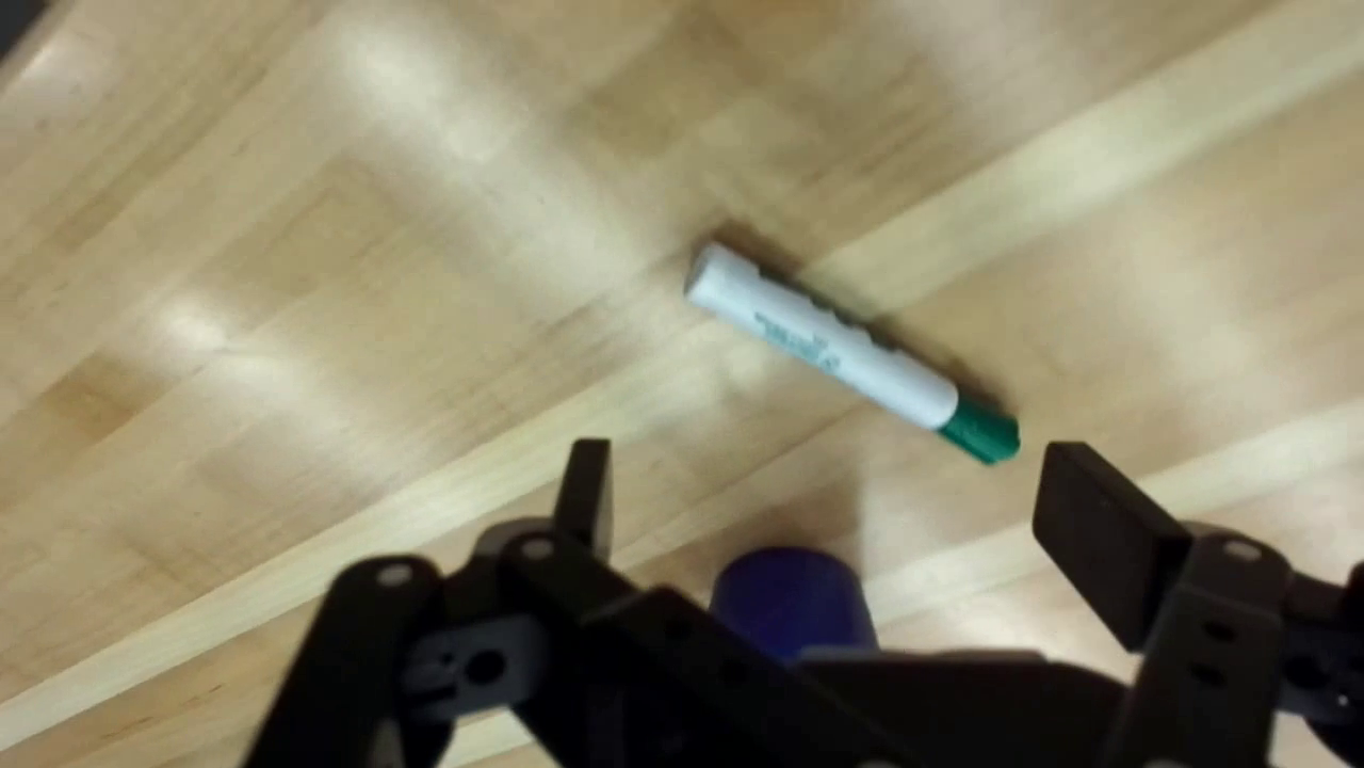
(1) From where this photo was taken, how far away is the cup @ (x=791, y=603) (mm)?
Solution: About 279 millimetres.
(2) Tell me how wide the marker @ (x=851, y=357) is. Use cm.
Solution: It's about 1.7 centimetres across.
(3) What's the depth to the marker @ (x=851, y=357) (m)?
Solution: 0.238 metres, roughly.
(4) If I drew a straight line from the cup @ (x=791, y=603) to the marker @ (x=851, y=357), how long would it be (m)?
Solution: They're about 0.096 metres apart.
